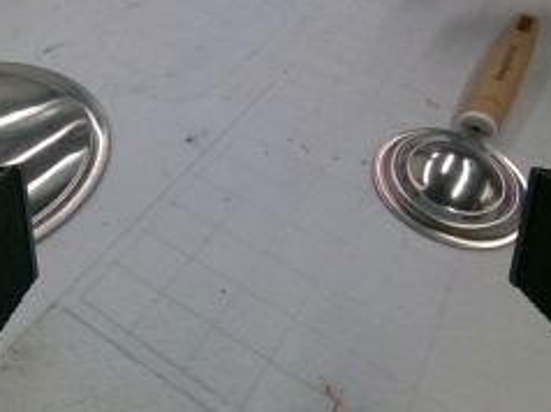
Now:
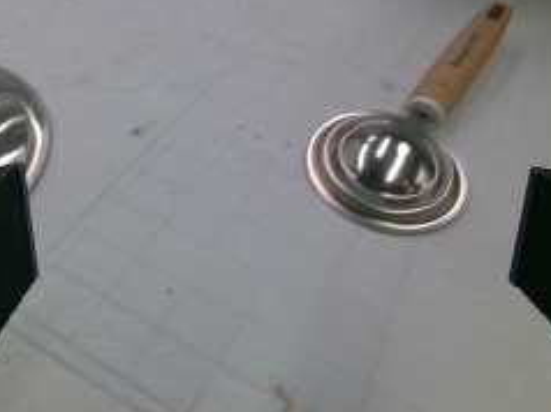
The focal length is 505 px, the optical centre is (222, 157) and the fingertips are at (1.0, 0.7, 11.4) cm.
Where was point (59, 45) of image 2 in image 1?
[116, 55]
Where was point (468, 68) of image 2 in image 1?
[512, 81]
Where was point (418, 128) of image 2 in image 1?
[478, 144]
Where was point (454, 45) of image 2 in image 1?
[493, 58]
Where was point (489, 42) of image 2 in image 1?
[525, 55]
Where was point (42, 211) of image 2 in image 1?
[103, 210]
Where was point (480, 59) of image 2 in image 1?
[520, 72]
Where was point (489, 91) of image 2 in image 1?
[536, 108]
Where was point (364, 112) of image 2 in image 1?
[421, 128]
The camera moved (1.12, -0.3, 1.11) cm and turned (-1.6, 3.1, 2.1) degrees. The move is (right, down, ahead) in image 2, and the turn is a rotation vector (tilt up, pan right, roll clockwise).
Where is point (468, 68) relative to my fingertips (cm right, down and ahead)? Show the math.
Match in image 1: (512, 81)
Lens distortion: small
Corrected for the turn = (512, 81) rotated by (1.6, -3.1, -2.1) degrees = (475, 59)
Parallax in y = 59 - 68 = -9 px, too small to triangulate
Depth ≈ 27.5 cm
Right of the camera = (x - centre x) * depth / focal length = (468 - 222) * 27.5 / 505 = 13.4 cm
Down from the camera = (y - centre y) * depth / focal length = (68 - 157) * 27.5 / 505 = -4.8 cm
Offset = (right, down, depth) - fingertips = (13.4, -4.8, 27.5) - (1.0, 0.7, 11.4) = (12.4, -5.5, 16.1) cm
Would the fingertips close on that exact spot? no
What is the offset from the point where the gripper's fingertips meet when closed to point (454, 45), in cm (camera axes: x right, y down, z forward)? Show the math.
Match in image 1: (493, 58)
Lens distortion: small
Corrected for the turn = (493, 58) rotated by (1.6, -3.1, -2.1) degrees = (456, 37)
Parallax in y = 37 - 45 = -8 px, too small to triangulate
Depth ≈ 29.1 cm
Right of the camera = (x - centre x) * depth / focal length = (454 - 222) * 29.1 / 505 = 13.4 cm
Down from the camera = (y - centre y) * depth / focal length = (45 - 157) * 29.1 / 505 = -6.5 cm
Offset = (right, down, depth) - fingertips = (13.4, -6.5, 29.1) - (1.0, 0.7, 11.4) = (12.4, -7.2, 17.7) cm
Would the fingertips close on that exact spot? no
